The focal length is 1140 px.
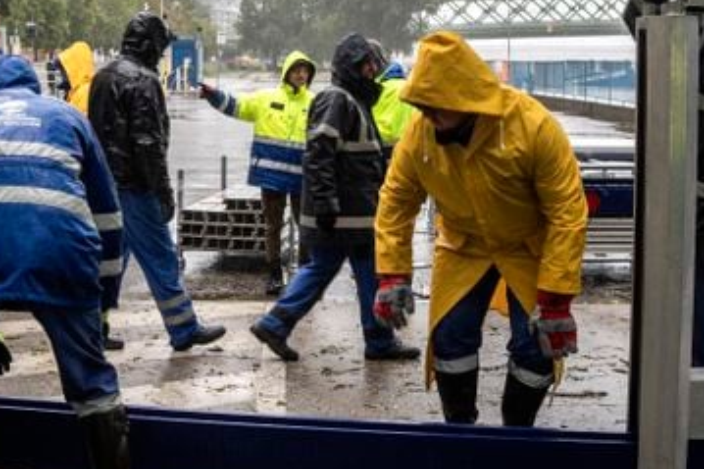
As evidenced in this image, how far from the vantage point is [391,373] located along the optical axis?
6433 mm

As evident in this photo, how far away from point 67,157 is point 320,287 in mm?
3063

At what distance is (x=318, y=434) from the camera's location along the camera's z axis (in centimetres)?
413

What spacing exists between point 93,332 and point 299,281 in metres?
2.81

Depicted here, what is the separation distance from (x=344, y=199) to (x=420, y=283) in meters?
2.72

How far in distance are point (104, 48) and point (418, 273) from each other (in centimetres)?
7005

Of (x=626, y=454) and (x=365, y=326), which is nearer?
(x=626, y=454)

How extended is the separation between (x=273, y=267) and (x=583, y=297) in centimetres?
229

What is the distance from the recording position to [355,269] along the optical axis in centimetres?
691

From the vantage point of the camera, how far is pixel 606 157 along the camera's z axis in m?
10.6

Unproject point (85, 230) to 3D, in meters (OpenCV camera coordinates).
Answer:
(-0.86, -0.01, 3.65)

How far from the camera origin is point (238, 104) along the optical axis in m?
8.55

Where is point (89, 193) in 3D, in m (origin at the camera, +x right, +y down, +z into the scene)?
(-0.92, -0.14, 3.93)

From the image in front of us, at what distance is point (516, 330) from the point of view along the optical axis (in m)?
4.49

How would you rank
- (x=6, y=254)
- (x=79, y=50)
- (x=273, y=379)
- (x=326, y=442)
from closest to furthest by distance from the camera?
1. (x=6, y=254)
2. (x=326, y=442)
3. (x=273, y=379)
4. (x=79, y=50)

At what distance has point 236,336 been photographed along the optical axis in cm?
723

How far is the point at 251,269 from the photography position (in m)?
9.83

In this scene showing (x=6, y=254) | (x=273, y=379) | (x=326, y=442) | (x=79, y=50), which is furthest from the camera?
(x=79, y=50)

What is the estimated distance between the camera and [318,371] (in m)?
6.45

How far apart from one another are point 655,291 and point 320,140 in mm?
2893

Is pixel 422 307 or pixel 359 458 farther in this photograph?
pixel 422 307

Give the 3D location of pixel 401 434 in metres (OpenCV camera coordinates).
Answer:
(0.17, 0.70, 4.17)

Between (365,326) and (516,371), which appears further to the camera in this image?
(365,326)
